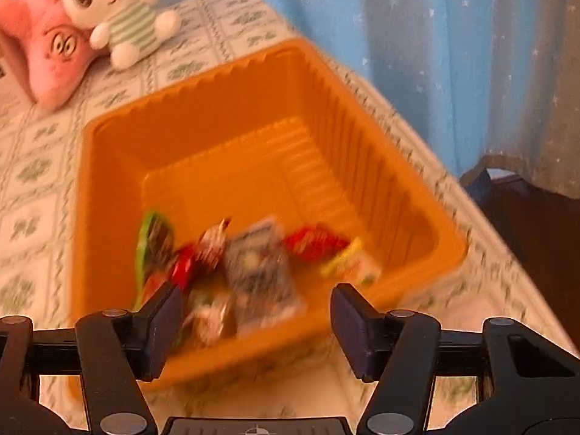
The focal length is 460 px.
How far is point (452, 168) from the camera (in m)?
1.123
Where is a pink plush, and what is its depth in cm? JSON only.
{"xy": [59, 55], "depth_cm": 59.6}
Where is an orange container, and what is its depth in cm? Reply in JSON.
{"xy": [262, 135], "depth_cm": 41.9}
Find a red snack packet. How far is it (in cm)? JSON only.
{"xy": [313, 242], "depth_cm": 29.1}
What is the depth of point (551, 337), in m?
0.211
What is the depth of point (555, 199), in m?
1.113
